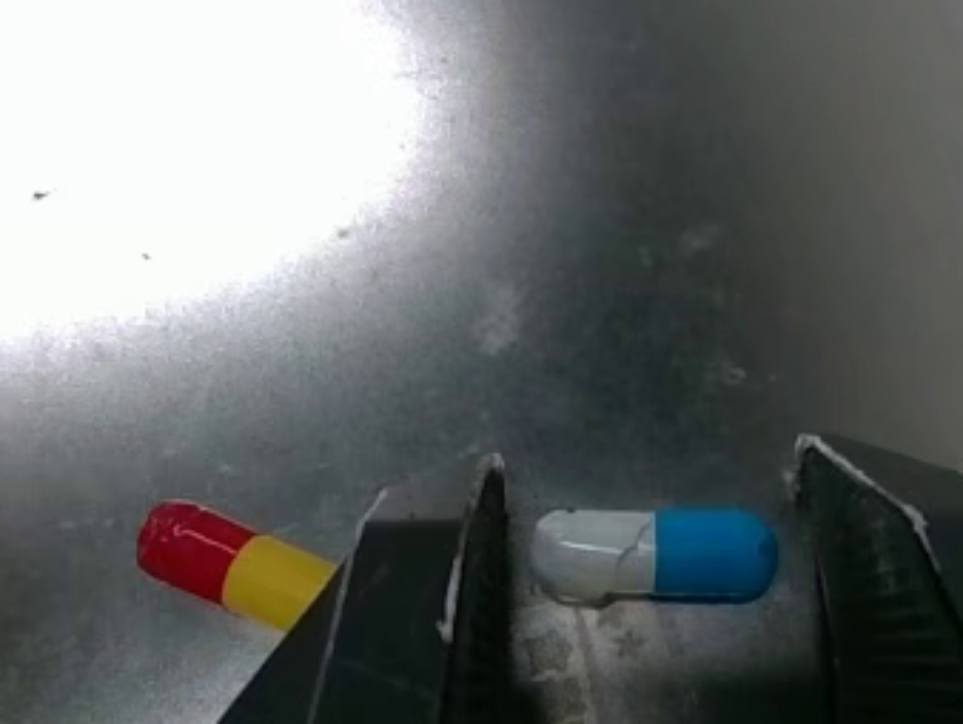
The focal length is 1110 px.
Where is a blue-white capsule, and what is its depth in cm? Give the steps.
Pixel: (676, 551)
Edge pixels: (531, 557), (776, 553)
Size in pixels = sqrt((776 - 531)^2 + (557 - 553)^2) = 245 px
Physical size: about 2.2 cm
Depth = focal length * physical size / size in pixels = 1110 * 2.2 / 245 = 10.0 cm
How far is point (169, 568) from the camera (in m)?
0.098
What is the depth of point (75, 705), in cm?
9.5
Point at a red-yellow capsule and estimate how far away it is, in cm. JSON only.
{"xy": [200, 551], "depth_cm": 9.7}
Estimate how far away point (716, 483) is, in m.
0.102
